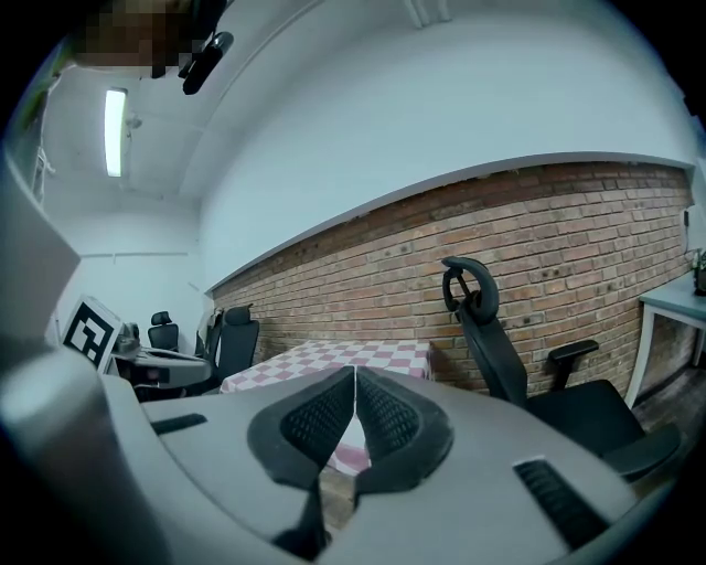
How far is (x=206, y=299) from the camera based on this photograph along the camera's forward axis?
7.456 feet

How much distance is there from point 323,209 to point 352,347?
2.444 feet

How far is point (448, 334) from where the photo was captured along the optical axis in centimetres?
69.0

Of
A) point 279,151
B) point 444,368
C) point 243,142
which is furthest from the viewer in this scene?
point 243,142

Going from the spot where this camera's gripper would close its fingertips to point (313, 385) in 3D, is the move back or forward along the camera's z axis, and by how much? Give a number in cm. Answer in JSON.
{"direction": "back", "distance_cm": 2.7}

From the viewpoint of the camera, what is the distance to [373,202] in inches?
27.99

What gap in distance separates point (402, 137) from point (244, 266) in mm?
1506

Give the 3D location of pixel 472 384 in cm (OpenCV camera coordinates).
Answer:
(56.7, 48.7, 63.2)

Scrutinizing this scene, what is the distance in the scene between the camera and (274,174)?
104.0cm

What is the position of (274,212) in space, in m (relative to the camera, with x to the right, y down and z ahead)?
(-0.561, -0.495, 1.048)

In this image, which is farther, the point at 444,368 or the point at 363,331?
the point at 363,331

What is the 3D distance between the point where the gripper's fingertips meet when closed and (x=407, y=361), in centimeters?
56.8

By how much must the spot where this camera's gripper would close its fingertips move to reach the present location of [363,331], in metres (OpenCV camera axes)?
(0.056, 0.217, 0.805)

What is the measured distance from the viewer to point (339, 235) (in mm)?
950

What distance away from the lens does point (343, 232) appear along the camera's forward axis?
0.932 meters

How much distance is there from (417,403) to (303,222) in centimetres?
98.9

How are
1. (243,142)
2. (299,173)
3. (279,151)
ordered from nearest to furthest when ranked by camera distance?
(299,173), (279,151), (243,142)

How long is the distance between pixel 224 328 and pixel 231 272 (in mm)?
576

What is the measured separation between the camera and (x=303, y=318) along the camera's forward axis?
1.145 metres

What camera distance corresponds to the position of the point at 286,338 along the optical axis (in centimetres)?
127.3

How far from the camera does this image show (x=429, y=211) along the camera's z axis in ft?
2.280

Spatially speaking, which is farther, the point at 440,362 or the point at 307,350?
the point at 307,350

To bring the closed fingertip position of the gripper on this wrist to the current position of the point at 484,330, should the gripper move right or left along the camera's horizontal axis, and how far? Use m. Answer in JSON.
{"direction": "right", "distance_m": 0.256}

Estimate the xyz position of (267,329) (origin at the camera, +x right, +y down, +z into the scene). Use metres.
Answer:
(-0.806, 0.427, 1.416)

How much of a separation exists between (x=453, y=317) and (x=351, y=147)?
967 millimetres

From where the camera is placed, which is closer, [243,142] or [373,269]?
[373,269]

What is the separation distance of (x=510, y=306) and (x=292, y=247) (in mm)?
1308
